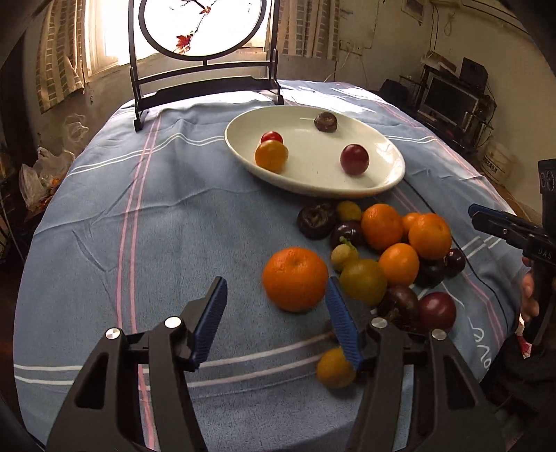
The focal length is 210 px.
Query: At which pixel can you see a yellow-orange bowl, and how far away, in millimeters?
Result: Not visible.
Query: Can the camera see the yellow-orange fruit right now? Write 1 for yes and 0 for no.
Result: 1
Query: what is distance of the dark-framed round screen located at column 205, row 87 to the camera
Result: Approx. 418 millimetres.
Query: Report the depth value at the point at column 390, row 272.
Result: Approx. 146 millimetres.
Query: depth of the big orange located at column 295, row 278
Result: Approx. 131 millimetres.
Query: How far off is the small red tomato located at column 271, row 136 from whoever took this picture?
Result: Approx. 263 millimetres.
